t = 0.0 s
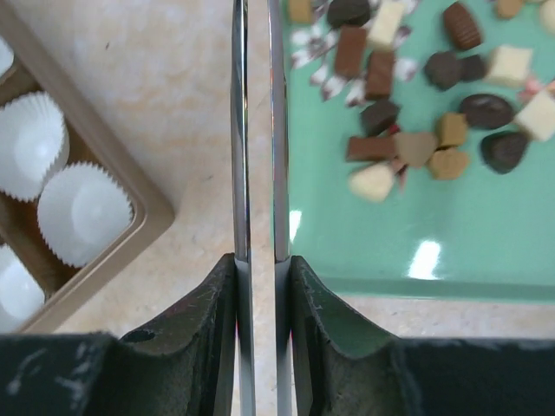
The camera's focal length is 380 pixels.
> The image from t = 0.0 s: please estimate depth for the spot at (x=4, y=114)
The distance between the lens and the spot at (x=4, y=114) is 30cm.
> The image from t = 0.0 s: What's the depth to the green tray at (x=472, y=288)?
The depth at the green tray at (x=472, y=288) is 27cm.
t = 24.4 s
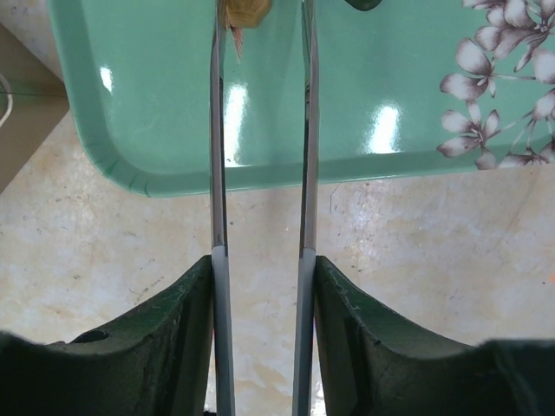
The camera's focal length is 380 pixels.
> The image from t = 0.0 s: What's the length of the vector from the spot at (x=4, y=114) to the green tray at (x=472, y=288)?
Straight-line distance, the spot at (x=4, y=114) to the green tray at (x=472, y=288): 39cm.
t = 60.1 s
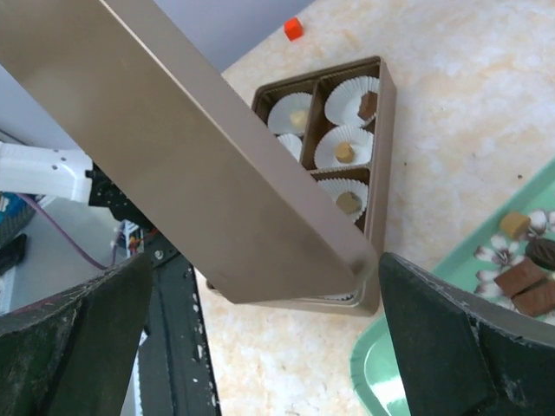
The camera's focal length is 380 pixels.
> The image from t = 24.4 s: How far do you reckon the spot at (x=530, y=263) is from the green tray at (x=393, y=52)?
The actual distance between the spot at (x=530, y=263) and the green tray at (x=393, y=52) is close to 17cm.
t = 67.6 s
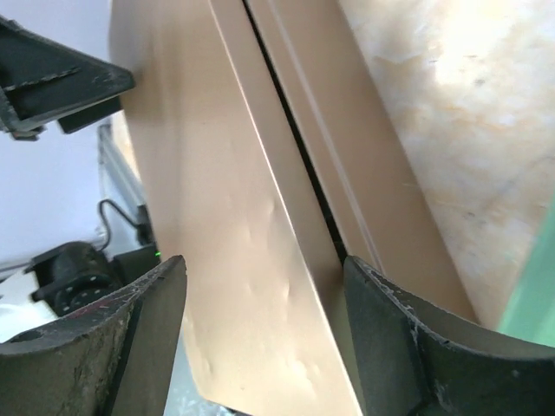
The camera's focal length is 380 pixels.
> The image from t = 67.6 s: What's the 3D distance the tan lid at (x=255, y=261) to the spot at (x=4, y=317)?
The real-world distance between the tan lid at (x=255, y=261) and the spot at (x=4, y=317) is approximately 36cm.
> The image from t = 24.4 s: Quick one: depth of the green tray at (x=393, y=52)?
Seen from the camera, the green tray at (x=393, y=52) lies at a depth of 21cm.
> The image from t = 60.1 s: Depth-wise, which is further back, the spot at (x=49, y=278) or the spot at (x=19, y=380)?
Comparing how far the spot at (x=49, y=278) and the spot at (x=19, y=380) are from the camera, the farther is the spot at (x=49, y=278).
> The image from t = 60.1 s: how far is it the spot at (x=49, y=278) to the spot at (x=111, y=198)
The distance of the spot at (x=49, y=278) from the spot at (x=111, y=198) is about 34cm.
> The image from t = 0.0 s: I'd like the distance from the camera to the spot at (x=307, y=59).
The distance from the camera to the spot at (x=307, y=59) is 30cm.
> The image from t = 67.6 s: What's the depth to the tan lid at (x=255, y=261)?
The tan lid at (x=255, y=261) has a depth from the camera of 17cm.
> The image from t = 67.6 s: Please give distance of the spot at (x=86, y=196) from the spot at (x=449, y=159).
The distance of the spot at (x=86, y=196) from the spot at (x=449, y=159) is about 72cm.
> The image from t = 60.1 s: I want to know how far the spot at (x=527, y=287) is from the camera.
From the lens, the spot at (x=527, y=287) is about 32cm away.
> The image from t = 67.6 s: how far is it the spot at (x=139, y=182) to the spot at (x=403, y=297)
In the real scene, the spot at (x=139, y=182) and the spot at (x=403, y=297) are separated by 52cm, point to point.
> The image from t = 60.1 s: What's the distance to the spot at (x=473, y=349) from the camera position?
The distance between the camera and the spot at (x=473, y=349) comes out to 8cm.
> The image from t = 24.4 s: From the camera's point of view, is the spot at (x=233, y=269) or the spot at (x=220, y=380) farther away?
Of the pair the spot at (x=220, y=380) and the spot at (x=233, y=269), the one farther out is the spot at (x=233, y=269).
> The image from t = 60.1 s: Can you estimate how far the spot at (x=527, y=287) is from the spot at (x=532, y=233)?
From the spot at (x=532, y=233) to the spot at (x=527, y=287) it is 6cm.
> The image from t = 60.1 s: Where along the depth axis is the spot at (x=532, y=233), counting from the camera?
The image puts the spot at (x=532, y=233) at a depth of 35cm.
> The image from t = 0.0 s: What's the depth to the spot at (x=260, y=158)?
Measured from the camera, the spot at (x=260, y=158) is 31cm away.
